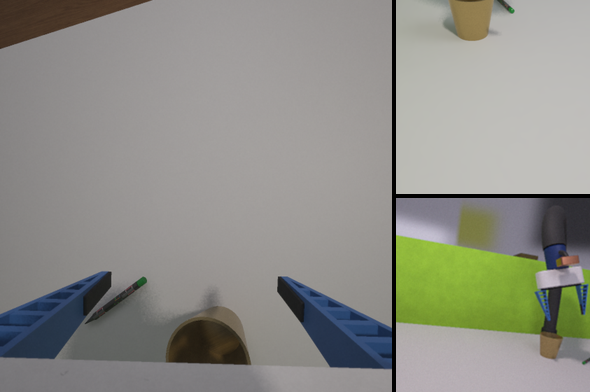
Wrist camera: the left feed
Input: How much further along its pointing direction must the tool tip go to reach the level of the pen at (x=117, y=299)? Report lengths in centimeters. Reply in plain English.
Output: Along the gripper's pointing direction, the pen at (x=117, y=299) lies ahead of the fingertips by 17.5 cm.
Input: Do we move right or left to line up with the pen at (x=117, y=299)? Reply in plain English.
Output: Aligning the TCP with the pen at (x=117, y=299) requires a shift to the left.
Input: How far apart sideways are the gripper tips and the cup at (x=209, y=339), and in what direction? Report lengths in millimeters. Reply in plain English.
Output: Relative to the jaws, the side-to-side position of the cup at (x=209, y=339) is 18 mm right.
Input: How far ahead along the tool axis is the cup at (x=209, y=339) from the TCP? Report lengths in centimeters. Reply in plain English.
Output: In the pointing direction, the distance still to close between the jaws and the cup at (x=209, y=339) is 13.9 cm.
